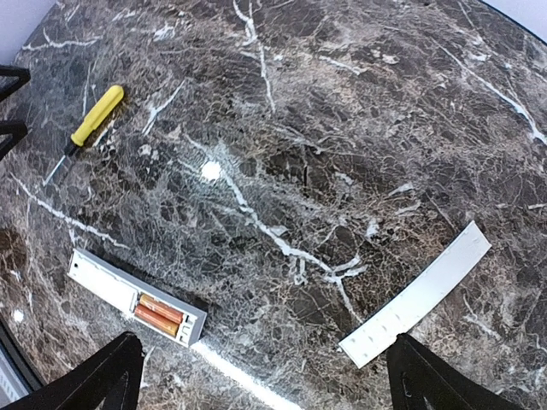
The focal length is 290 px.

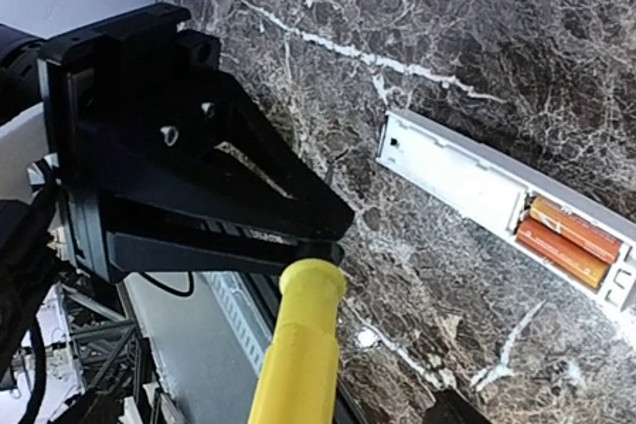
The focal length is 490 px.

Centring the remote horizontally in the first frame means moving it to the right.
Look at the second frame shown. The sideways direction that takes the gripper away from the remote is left.
